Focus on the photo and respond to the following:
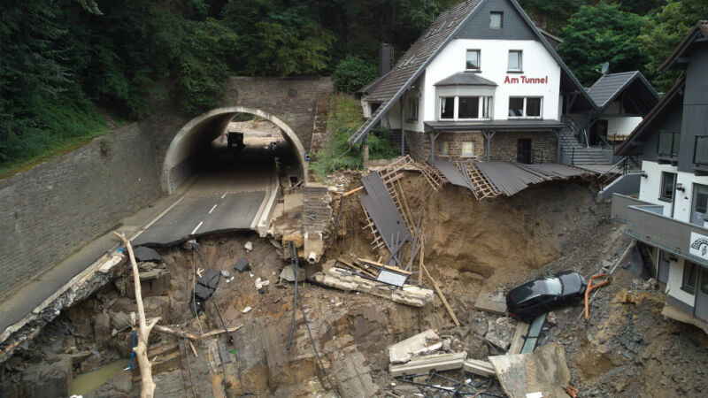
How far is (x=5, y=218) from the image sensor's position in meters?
14.9

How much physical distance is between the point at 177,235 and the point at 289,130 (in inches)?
408

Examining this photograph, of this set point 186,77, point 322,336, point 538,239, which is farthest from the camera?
point 186,77

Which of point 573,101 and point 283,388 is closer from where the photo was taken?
point 283,388

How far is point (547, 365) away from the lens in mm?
14500

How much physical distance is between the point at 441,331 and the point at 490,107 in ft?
35.8

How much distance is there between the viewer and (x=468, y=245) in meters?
20.7

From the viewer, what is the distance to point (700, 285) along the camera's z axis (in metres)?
12.8

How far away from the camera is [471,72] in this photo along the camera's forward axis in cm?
2203

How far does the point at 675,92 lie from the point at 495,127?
791cm

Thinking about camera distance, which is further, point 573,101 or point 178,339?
point 573,101

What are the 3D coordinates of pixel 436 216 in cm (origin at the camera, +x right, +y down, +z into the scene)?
(360, 75, 2050)

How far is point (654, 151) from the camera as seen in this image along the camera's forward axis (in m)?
16.0

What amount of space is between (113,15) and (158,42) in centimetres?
222

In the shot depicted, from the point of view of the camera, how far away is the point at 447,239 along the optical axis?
2052 centimetres

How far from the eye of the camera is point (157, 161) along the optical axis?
26.7 metres

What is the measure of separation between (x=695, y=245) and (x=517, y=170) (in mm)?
9107

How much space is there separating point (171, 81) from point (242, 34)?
5036mm

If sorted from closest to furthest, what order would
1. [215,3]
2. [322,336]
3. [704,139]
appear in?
[704,139] < [322,336] < [215,3]

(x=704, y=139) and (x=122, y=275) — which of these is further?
(x=122, y=275)

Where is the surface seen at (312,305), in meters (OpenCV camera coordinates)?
(-1.48, 3.83, 16.94)

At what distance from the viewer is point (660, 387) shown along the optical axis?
12.7 meters

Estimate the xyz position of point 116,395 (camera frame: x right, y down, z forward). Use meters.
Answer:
(-7.07, 5.86, 14.02)
